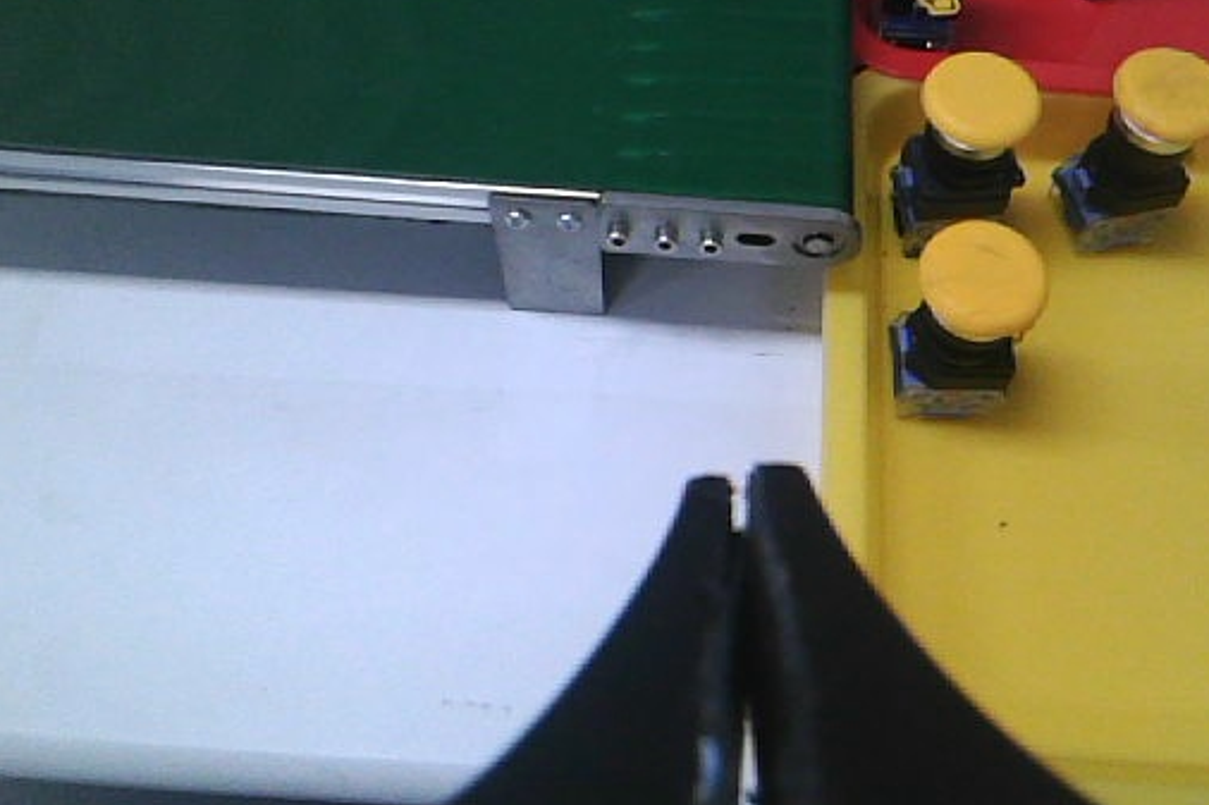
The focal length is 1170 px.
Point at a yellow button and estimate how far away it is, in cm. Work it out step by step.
Pixel: (980, 271)
Opposite edges: (921, 280), (1045, 280)
Apparent size = 1045 - 921 = 124 px
True size ≈ 3.5 cm
Depth = focal length * true size / apparent size = 1170 * 3.5 / 124 = 33.0 cm
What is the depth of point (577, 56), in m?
0.382
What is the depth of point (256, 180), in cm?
35.3
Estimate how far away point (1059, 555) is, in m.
0.370
